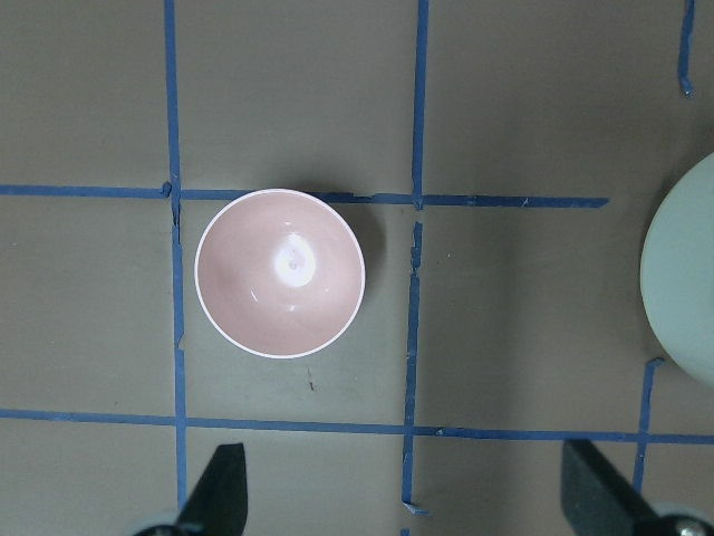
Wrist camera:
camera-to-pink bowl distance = 0.515 m
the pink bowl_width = 0.153 m
